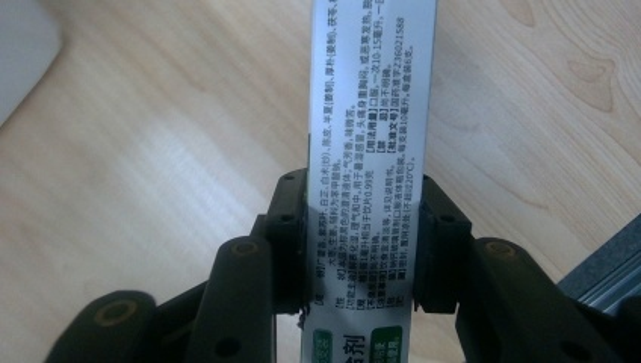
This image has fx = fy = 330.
Query: Point 109,256 farther than point 387,274 by? Reply in plain English.
Result: It's 103 mm deeper.
Query: Give an estimate of the distance between point 213,168 and the carton at 371,114. Reply in plain English.
Result: Looks like 126 mm.
Query: Give me the range from the camera to the carton at 371,114. Reply in plain English.
Result: The camera is 80 mm from the carton at 371,114.
